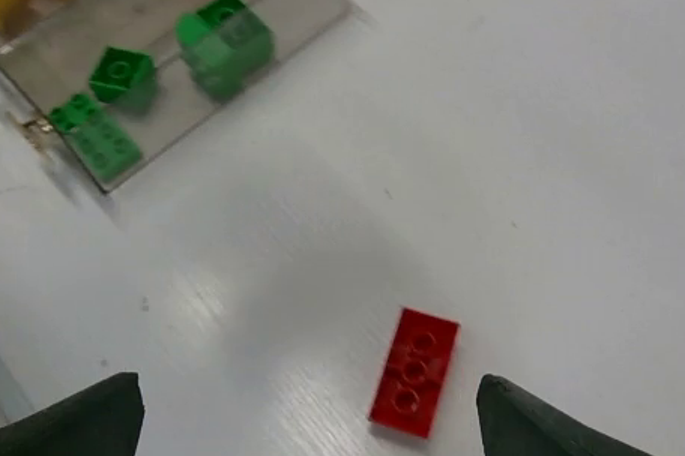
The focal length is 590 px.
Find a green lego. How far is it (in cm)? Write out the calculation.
Location: (224, 41)
Edge pixels: (190, 72), (253, 13)
Size in pixels = √((253 - 190)² + (72 - 13)²) = 86 px
Actual size ≈ 5.2 cm
Distance from the camera = focal length · actual size / size in pixels = 590 · 5.2 / 86 = 35.7 cm
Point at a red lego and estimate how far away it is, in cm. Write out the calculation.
Location: (422, 348)
Edge pixels: (397, 428), (433, 317)
Size in pixels = √((433 - 397)² + (428 - 317)²) = 117 px
Actual size ≈ 6.1 cm
Distance from the camera = focal length · actual size / size in pixels = 590 · 6.1 / 117 = 30.8 cm
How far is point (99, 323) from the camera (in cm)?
34.2
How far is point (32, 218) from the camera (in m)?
0.370
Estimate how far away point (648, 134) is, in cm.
36.9
